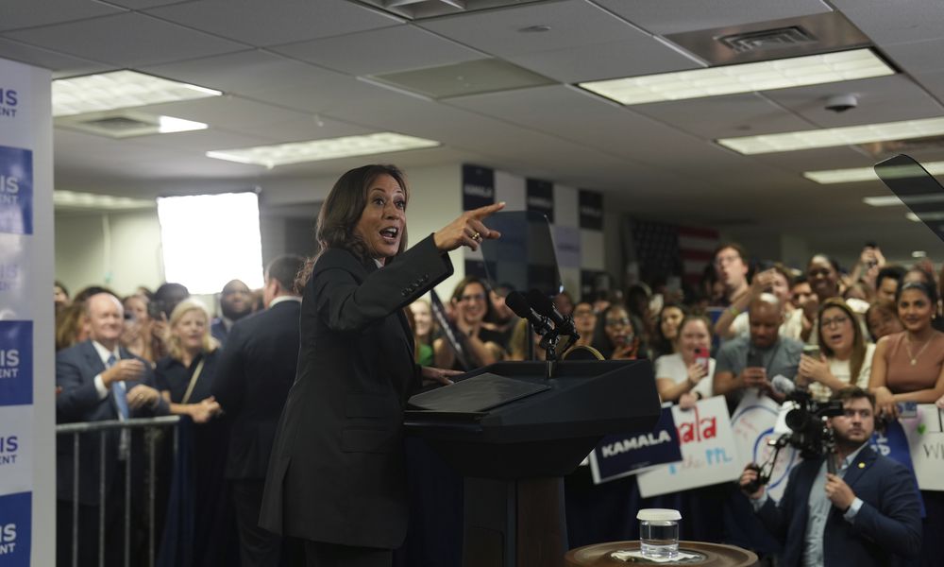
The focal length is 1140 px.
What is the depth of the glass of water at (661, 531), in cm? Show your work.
Edge pixels: (659, 508), (659, 559)
Physical size parallel to the image plane ≈ 9.7 cm
Size in the image = 559 - 508 = 51 px
Distance = focal length × physical size / size in the image = 1140 × 9.7 / 51 = 216.8 cm
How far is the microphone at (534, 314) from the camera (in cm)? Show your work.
Edge pixels: (510, 291), (551, 328)
Physical size parallel to the image plane ≈ 10.6 cm
Size in the image = √((551 - 510)² + (328 - 291)²) = 55 px
Distance = focal length × physical size / size in the image = 1140 × 10.6 / 55 = 219.7 cm
